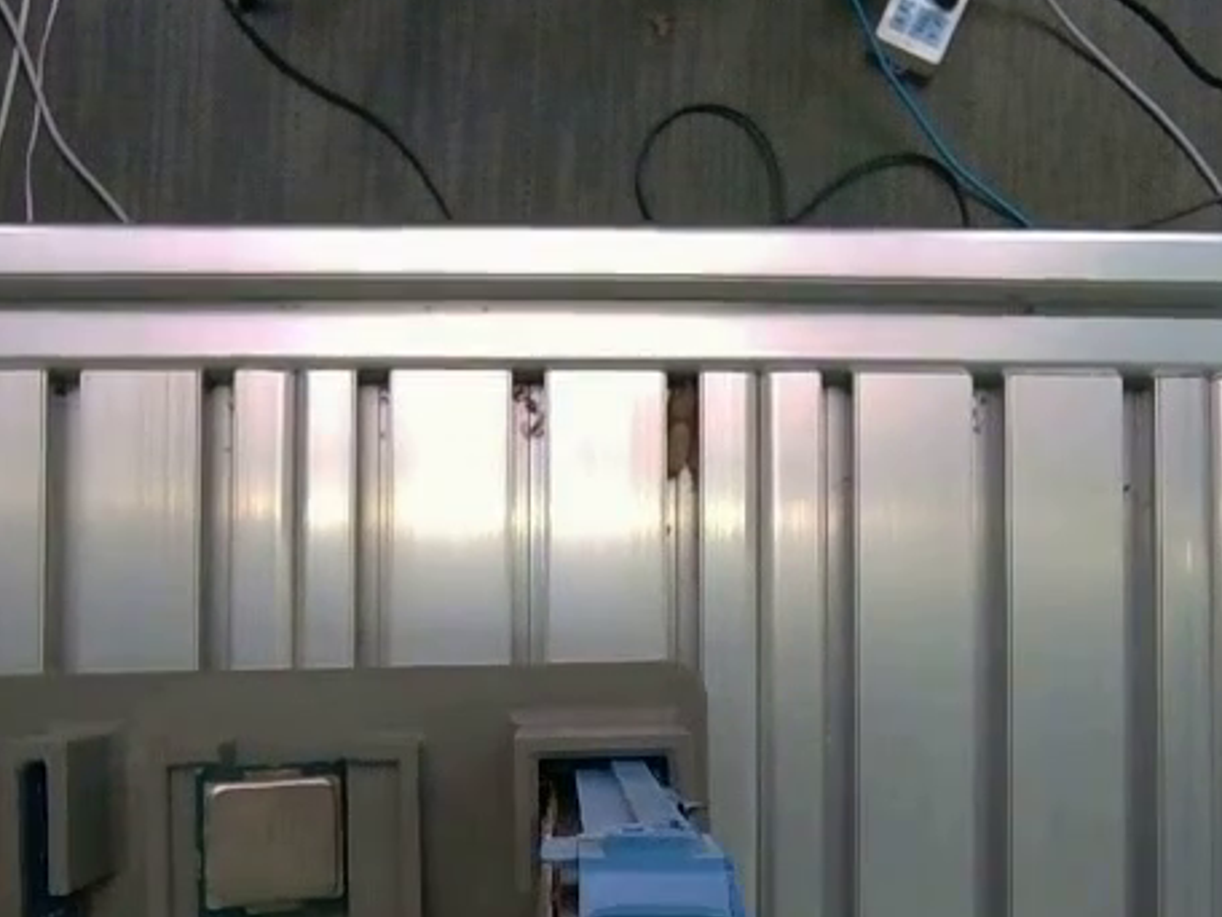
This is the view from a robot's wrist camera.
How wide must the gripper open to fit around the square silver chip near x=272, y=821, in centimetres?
Around 3.2 centimetres, I'd say.
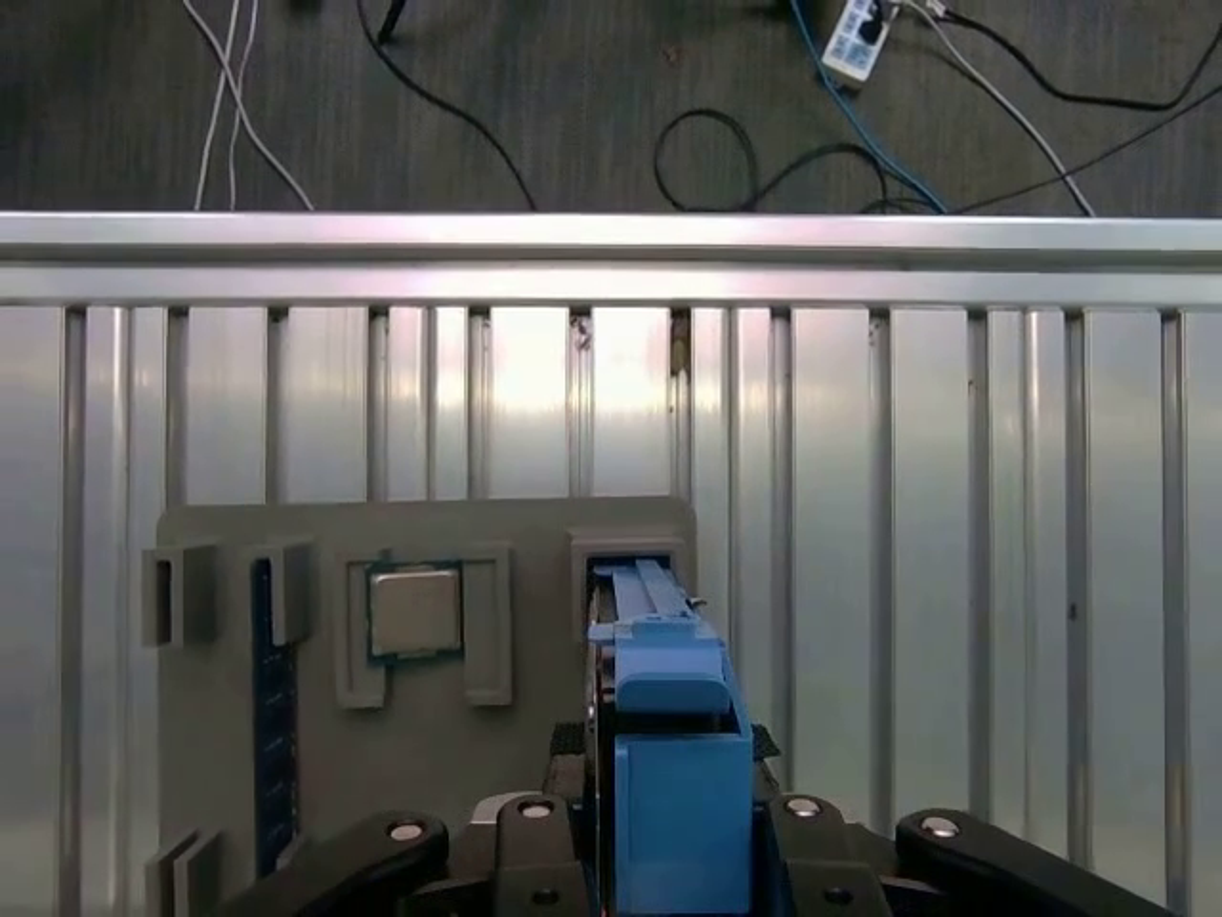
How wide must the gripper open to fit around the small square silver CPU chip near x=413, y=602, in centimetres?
Around 3.3 centimetres, I'd say.
